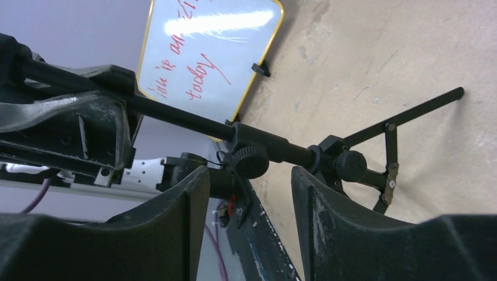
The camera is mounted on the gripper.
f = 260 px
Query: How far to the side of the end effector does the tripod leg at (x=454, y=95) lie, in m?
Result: 0.156 m right
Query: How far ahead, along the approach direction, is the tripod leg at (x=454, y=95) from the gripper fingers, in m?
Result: ~0.069 m
